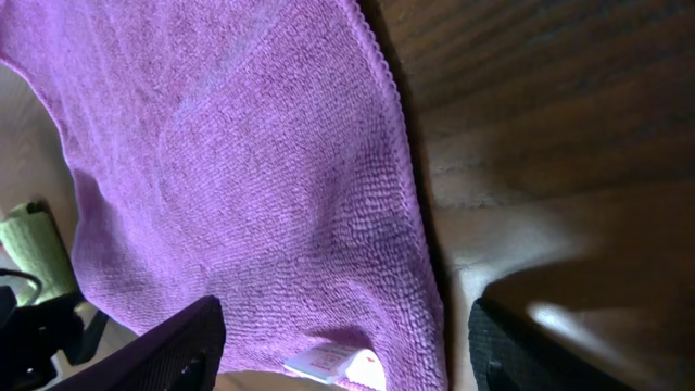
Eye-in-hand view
### Gripper-to-cloth at (x=220, y=101) alignment offset, please.
47 mm left, 48 mm up

### After going 200 mm forward, am I still short of the cloth at (x=220, y=101)? (yes/no)
no

